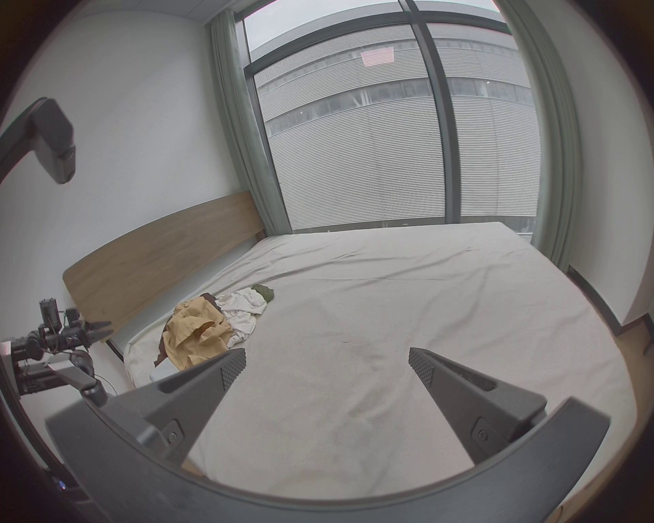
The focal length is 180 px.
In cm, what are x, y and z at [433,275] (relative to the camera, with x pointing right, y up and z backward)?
(41.5, -5.3, -61.7)

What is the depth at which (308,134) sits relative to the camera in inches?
47.83

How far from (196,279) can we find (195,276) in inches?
0.73

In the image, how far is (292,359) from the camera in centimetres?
44.6

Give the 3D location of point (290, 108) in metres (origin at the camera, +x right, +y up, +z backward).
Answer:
(-0.294, 1.257, -1.139)

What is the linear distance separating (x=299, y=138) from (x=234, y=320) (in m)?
1.395

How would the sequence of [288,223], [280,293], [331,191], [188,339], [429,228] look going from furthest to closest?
1. [288,223]
2. [331,191]
3. [429,228]
4. [280,293]
5. [188,339]

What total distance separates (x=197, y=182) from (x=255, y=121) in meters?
0.685

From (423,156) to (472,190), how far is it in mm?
417

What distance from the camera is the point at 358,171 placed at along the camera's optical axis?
124.5cm

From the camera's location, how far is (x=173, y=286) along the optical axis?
0.844m

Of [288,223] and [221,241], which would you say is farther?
[288,223]

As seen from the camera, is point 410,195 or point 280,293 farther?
point 410,195

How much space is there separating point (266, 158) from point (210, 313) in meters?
1.267

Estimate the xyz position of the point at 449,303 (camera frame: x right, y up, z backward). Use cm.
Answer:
(38.7, -12.9, -48.0)

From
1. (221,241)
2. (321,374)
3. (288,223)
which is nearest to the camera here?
(321,374)

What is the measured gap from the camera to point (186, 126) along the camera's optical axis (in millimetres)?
888

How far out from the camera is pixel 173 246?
862 mm

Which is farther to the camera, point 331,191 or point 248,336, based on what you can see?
point 331,191

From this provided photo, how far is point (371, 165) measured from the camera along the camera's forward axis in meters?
1.197

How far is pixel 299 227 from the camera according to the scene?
1605 millimetres

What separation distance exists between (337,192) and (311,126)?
579mm

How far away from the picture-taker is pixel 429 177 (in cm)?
110.1
